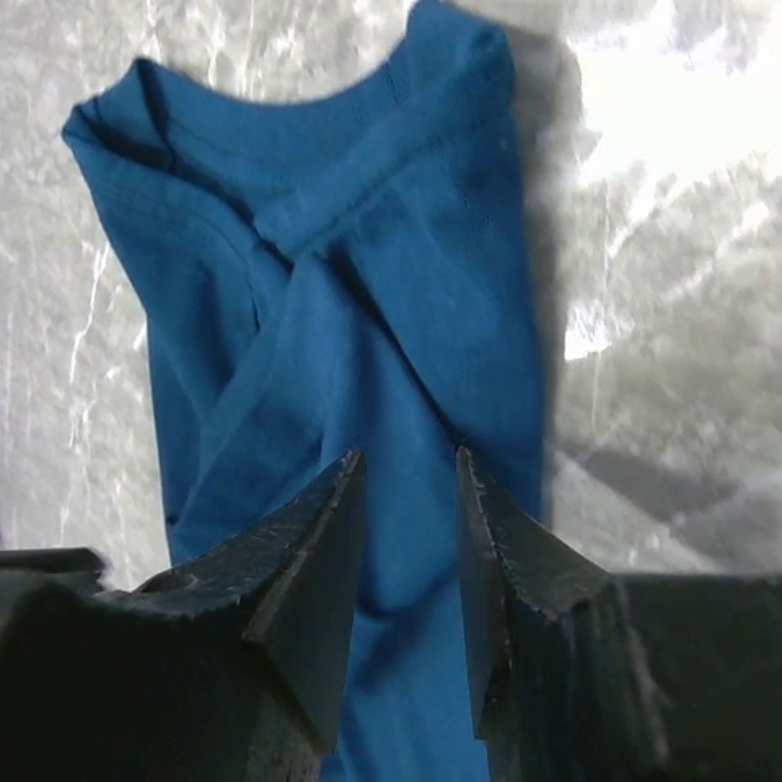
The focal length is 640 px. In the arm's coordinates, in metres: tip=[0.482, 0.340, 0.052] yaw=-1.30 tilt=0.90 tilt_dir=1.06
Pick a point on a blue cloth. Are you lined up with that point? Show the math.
Blue cloth: pixel (323, 253)
Going straight down, the gripper lands at: (450, 449)
Offset right in the picture ≈ -0.045 m
Offset up in the picture ≈ 0.046 m
Picture right, in the arm's axes = (cos(yaw), sin(yaw)) = (cos(-1.30), sin(-1.30)) = (0.267, -0.964)
Picture up, in the arm's axes = (-sin(yaw), cos(yaw)) = (0.964, 0.267)
Move = offset right × picture right + offset up × picture up = -0.045 × (0.267, -0.964) + 0.046 × (0.964, 0.267) = (0.032, 0.056) m
Target = tip + move = (0.482, 0.340) + (0.032, 0.056) = (0.514, 0.396) m
Distance to move = √(0.032² + 0.056²) = 0.064 m
Lined up (within 0.02 m)? 0.064 ≥ 0.02, so no
